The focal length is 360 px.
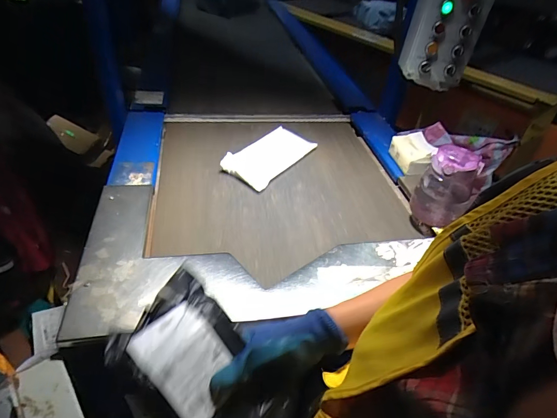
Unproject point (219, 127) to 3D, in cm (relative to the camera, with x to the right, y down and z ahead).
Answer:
(-20.0, -27.6, 121.0)

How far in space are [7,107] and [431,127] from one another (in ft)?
6.276

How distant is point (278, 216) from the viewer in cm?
84.2

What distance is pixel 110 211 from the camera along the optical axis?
745 mm

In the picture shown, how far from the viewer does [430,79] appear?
3.212 ft

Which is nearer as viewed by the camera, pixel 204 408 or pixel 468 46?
pixel 204 408

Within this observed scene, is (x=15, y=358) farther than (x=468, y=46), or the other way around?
(x=15, y=358)

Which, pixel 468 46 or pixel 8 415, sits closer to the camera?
pixel 8 415

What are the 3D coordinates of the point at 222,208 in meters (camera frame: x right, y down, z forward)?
(-0.134, -0.002, 0.864)

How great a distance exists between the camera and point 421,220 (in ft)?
2.805

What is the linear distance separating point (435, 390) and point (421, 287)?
112 mm

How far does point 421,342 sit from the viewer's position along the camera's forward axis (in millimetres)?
271

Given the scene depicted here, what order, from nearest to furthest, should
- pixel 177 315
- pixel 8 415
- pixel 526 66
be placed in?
pixel 177 315, pixel 8 415, pixel 526 66

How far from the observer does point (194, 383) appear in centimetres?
38.8

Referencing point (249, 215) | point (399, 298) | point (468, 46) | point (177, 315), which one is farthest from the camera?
point (468, 46)

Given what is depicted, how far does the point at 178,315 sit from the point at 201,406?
103mm

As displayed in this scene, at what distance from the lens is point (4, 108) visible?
142.8cm

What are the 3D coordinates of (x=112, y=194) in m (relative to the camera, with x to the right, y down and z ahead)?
(-0.367, -0.032, 0.792)

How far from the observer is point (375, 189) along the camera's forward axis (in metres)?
0.984

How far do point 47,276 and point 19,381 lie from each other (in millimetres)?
1023

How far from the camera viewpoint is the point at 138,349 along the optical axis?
39.1cm

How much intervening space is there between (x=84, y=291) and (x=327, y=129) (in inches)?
35.76

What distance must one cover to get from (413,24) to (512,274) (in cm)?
95.7
